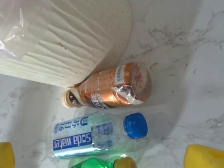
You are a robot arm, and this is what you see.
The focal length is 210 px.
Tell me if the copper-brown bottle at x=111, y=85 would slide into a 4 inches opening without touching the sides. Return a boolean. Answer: true
